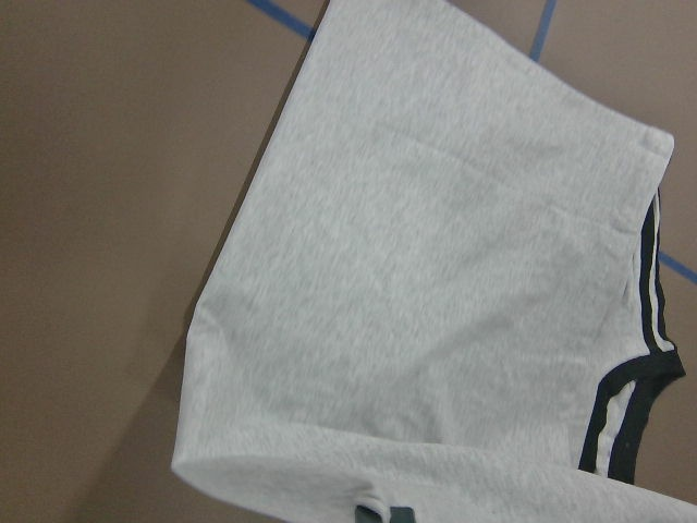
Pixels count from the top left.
How far is the spot at (x=292, y=432) from where the picture was taken? (in cm)
Approximately 31.6 cm
Looking at this photo, what's the depth of the spot at (x=181, y=386)? (in cm)
Approximately 30.4 cm
please estimate depth for the spot at (x=609, y=235)
(in cm)
Approximately 43.8 cm
When you look at this picture and think about how far things are from the camera, which would you say is nearer, the spot at (x=248, y=206) or the spot at (x=621, y=306)?
The spot at (x=248, y=206)
distance from camera to the spot at (x=396, y=217)? (in cm)
Approximately 36.4 cm
